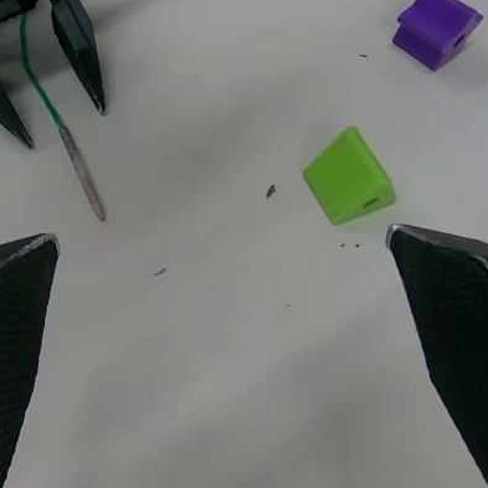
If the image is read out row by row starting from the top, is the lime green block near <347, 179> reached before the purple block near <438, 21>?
no
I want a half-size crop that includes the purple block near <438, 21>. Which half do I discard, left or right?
left
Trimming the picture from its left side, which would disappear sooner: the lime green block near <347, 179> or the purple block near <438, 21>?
the lime green block
